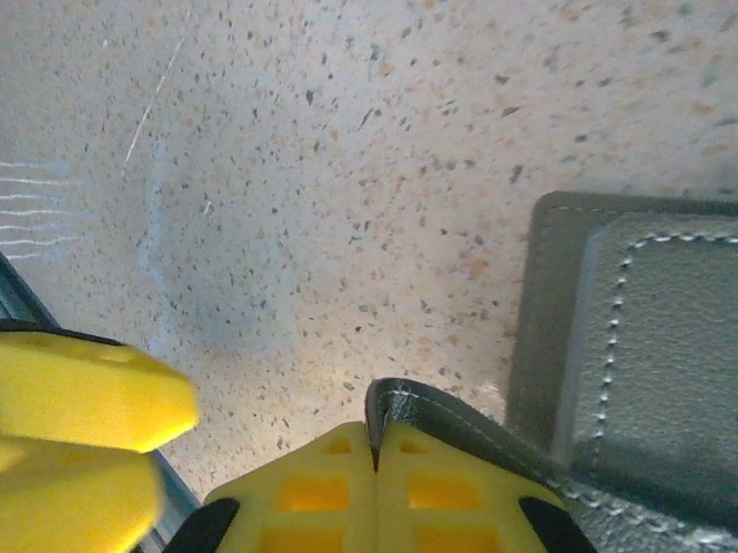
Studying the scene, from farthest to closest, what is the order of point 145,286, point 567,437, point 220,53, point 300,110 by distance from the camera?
point 145,286
point 220,53
point 300,110
point 567,437

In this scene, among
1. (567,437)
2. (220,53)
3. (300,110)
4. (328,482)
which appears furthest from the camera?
(220,53)

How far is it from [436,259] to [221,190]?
0.10 m

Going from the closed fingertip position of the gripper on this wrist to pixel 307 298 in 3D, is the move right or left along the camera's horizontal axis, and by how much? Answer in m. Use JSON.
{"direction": "left", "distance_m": 0.023}

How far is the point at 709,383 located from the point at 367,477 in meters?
0.06

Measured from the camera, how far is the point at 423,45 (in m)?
0.12

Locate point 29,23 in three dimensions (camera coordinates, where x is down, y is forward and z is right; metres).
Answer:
(-0.169, 0.294, -0.224)

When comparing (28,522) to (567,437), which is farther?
(567,437)

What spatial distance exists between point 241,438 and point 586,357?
14.7cm

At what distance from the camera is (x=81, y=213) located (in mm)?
274

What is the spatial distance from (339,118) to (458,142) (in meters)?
0.04

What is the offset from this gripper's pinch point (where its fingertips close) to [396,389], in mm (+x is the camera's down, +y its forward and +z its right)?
(-10, 8, 4)

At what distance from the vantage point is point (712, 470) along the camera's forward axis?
8.1cm

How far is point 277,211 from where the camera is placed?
0.518 ft

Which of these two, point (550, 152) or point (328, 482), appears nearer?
point (328, 482)

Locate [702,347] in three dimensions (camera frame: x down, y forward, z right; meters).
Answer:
(0.012, 0.080, 0.060)

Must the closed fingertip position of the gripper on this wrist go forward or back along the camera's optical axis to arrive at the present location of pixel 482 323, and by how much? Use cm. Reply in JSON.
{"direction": "forward", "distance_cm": 2.0}

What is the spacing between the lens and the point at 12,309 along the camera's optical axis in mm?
405

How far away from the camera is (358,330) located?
140 mm

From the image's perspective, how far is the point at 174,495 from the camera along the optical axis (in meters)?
0.23

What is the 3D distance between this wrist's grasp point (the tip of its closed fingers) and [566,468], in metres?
0.04

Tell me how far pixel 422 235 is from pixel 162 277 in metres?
0.15

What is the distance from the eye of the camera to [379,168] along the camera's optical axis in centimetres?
12.8

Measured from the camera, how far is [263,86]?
0.15 meters

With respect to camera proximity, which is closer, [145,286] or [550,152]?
[550,152]

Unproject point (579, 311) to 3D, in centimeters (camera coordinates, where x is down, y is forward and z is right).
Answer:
(0.6, 9.5, 4.4)

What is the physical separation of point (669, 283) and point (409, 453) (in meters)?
0.06
